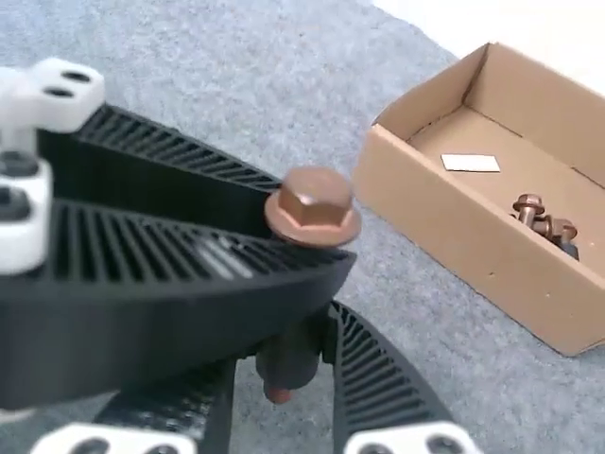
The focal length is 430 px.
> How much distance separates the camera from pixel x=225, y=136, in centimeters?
34.5 centimeters
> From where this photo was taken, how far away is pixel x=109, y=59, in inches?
15.1 inches
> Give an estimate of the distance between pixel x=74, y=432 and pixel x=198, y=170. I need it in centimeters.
5.7 centimeters
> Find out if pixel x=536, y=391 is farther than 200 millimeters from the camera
yes
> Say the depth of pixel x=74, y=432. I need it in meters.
0.072 meters
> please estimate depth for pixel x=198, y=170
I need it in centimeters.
10.1 centimeters
